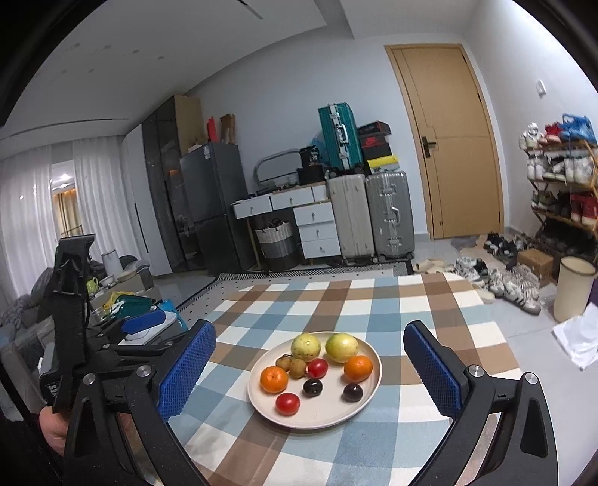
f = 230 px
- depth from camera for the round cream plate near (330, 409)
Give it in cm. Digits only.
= 26
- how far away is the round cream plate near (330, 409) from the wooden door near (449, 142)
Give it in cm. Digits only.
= 295
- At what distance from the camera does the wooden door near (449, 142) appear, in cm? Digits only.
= 212
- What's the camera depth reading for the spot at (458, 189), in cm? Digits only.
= 228
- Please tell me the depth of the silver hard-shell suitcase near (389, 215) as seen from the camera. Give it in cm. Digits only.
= 206
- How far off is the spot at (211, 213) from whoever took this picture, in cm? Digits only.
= 247
